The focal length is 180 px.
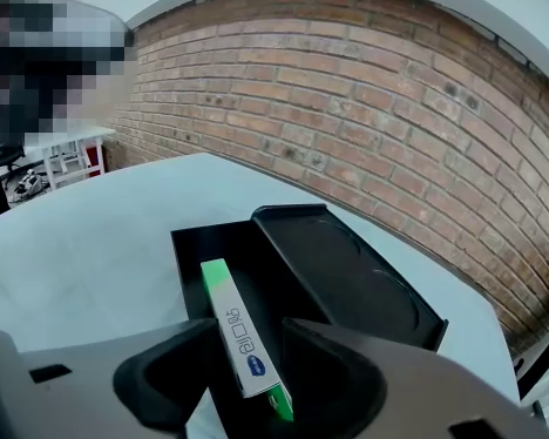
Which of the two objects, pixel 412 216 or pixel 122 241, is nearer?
pixel 122 241

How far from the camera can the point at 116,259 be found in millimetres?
188

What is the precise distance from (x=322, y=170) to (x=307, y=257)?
0.429 metres

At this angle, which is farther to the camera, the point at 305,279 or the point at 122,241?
the point at 122,241

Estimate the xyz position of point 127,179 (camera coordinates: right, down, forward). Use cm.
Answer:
(-37.6, -11.2, 36.5)

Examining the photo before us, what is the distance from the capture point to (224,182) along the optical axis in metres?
0.466

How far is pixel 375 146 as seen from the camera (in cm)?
46.0

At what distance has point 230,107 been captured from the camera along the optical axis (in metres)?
0.598

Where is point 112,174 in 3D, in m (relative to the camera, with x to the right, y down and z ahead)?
(-0.439, -0.134, 0.366)

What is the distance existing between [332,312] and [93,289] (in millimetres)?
273

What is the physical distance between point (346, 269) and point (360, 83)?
509mm

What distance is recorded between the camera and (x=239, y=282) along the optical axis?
0.716 feet

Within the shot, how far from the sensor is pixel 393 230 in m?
0.511

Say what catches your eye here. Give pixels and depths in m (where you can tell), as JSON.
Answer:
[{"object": "tray", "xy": [196, 255], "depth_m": 0.201}, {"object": "brick wall", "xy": [406, 110]}]

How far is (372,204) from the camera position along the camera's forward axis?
52.1 centimetres

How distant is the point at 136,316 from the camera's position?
14.3 centimetres

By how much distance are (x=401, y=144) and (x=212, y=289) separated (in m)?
0.565

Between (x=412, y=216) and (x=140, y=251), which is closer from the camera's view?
(x=140, y=251)
